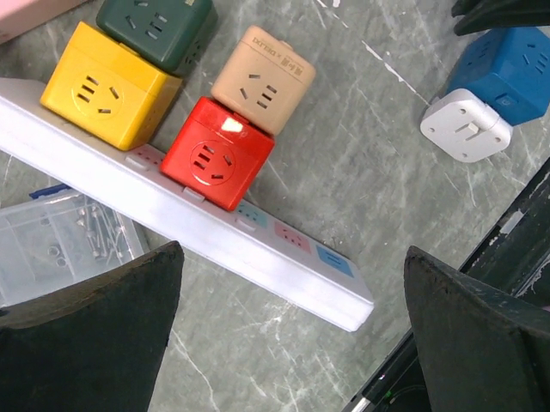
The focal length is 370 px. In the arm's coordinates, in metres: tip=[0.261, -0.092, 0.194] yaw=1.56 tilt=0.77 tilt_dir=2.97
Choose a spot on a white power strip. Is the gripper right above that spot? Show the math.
White power strip: pixel (241, 238)
Going straight down, the gripper lands at: (270, 199)
Gap right in the picture ≈ -0.023 m
Gap up in the picture ≈ -0.017 m
Picture right, in the arm's axes = (cos(yaw), sin(yaw)) = (cos(1.56), sin(1.56)) = (0.011, 1.000)
Picture up, in the arm's axes = (-sin(yaw), cos(yaw)) = (-1.000, 0.011)
Move = gap right × picture right + gap up × picture up = -0.023 × (0.011, 1.000) + (-0.017) × (-1.000, 0.011) = (0.017, -0.023) m
New position = tip + move = (0.261, -0.092) + (0.017, -0.023) = (0.278, -0.115) m
Distance to move = √(0.017² + (-0.023)²) = 0.029 m
Lined up (within 0.02 m)? 0.029 ≥ 0.02, so no
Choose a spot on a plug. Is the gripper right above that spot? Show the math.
Plug: pixel (265, 79)
Going straight down, the gripper lands at: (270, 199)
Gap right in the picture ≈ -0.006 m
Gap up in the picture ≈ 0.091 m
Picture right, in the arm's axes = (cos(yaw), sin(yaw)) = (cos(1.56), sin(1.56)) = (0.011, 1.000)
Picture up, in the arm's axes = (-sin(yaw), cos(yaw)) = (-1.000, 0.011)
Move = gap right × picture right + gap up × picture up = -0.006 × (0.011, 1.000) + 0.091 × (-1.000, 0.011) = (-0.091, -0.005) m
New position = tip + move = (0.261, -0.092) + (-0.091, -0.005) = (0.170, -0.097) m
Distance to move = √((-0.091)² + (-0.005)²) = 0.091 m
Lined up (within 0.02 m)? 0.091 ≥ 0.02, so no
